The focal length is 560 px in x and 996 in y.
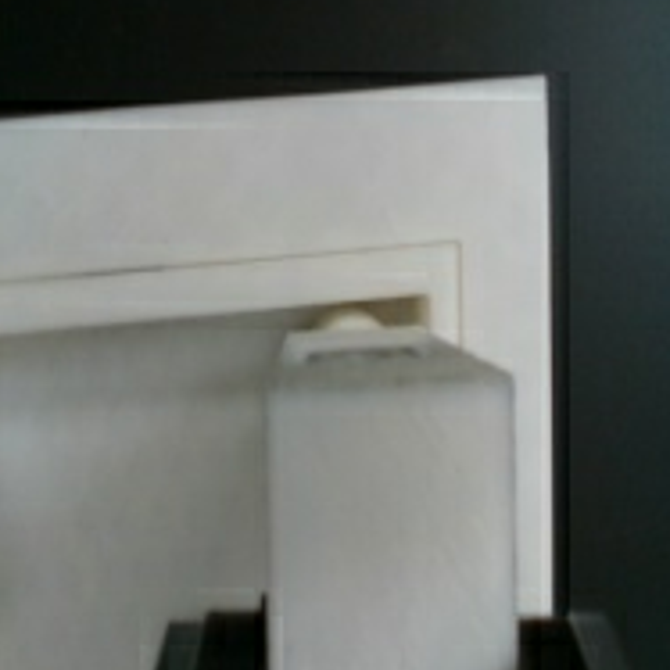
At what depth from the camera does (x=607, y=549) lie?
0.548ft

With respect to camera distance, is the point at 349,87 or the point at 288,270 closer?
the point at 288,270

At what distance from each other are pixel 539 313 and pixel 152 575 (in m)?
0.112

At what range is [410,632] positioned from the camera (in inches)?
2.96

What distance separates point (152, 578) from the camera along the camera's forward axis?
0.162 m

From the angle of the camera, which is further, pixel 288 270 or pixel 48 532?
pixel 48 532

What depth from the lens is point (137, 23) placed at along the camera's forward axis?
0.157m

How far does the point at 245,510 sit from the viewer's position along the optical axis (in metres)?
0.161

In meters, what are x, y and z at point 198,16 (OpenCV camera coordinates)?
(-0.037, -0.049, 0.158)

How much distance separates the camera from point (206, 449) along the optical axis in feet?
0.525

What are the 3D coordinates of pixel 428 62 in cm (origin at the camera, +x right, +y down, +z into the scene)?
(2.6, -4.3, 15.9)

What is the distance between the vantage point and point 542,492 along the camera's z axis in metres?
0.136

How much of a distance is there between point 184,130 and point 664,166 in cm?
13.2

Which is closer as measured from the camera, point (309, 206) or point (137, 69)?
point (309, 206)

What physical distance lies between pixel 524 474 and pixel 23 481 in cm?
13.6

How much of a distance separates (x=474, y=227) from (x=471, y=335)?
1.4cm

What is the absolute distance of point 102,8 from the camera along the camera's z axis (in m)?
0.157

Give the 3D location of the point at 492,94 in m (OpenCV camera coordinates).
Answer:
(0.037, -0.031, 0.132)

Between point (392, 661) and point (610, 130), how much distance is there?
0.125 m

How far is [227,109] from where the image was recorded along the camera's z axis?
130 millimetres

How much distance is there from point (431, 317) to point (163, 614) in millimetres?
91
